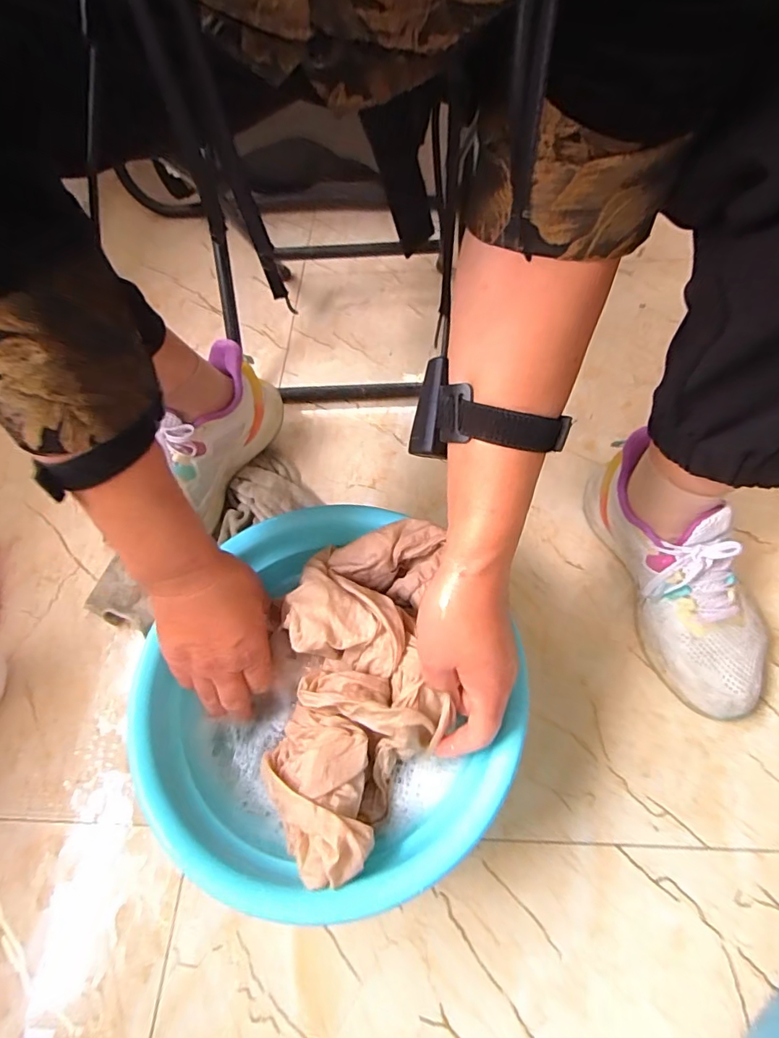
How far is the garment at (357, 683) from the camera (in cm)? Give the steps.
Edges: (382, 526), (338, 887)
True size ≈ 28.3 cm
Apparent size = √((382 − 338)² + (887 − 526)²) = 364 px
Focal length ≈ 490 px
Depth = focal length × true size ÷ apparent size = 490 × 28.3 ÷ 364 = 38.1 cm
